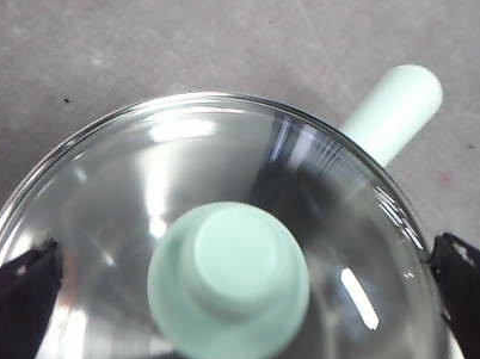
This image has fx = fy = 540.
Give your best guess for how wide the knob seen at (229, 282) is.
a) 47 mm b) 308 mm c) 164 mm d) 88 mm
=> a) 47 mm
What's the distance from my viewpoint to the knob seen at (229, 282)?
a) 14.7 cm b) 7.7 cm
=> a) 14.7 cm
